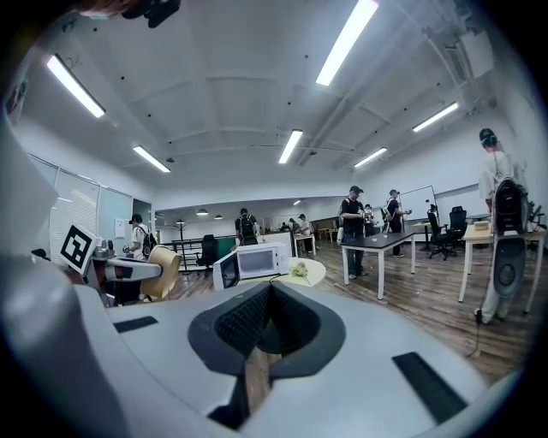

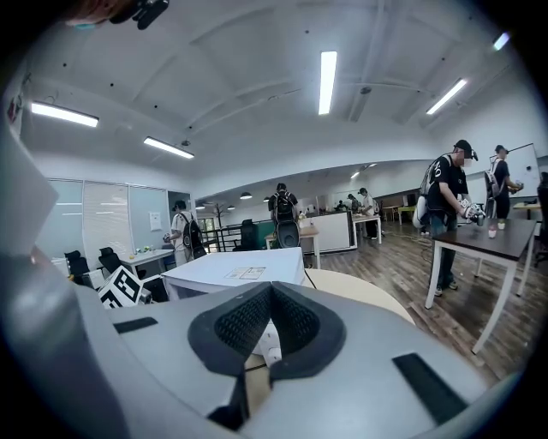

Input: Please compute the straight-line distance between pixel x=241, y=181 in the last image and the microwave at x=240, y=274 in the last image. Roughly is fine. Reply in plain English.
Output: They're about 370 cm apart.
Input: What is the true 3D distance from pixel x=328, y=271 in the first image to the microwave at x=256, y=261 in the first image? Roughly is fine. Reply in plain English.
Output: About 246 cm, straight-line.
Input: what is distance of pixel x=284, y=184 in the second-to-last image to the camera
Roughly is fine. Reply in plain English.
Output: That's 456 cm.
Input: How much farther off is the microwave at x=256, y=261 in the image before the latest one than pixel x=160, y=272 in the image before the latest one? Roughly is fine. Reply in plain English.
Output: Just about 95 cm.
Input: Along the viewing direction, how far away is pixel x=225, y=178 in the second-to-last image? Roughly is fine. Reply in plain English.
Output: Depth: 420 cm.
